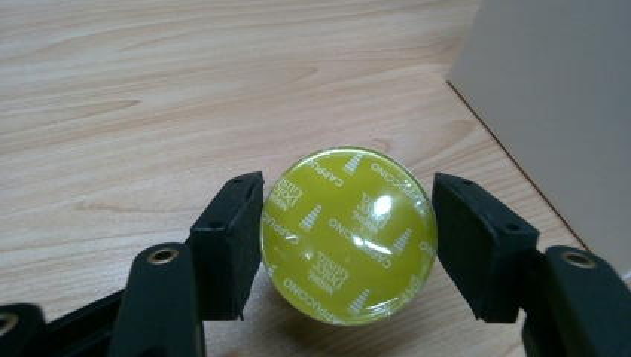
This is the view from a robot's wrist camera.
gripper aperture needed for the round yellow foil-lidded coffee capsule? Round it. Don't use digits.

five centimetres

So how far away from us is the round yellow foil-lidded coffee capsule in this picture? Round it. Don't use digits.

eight centimetres

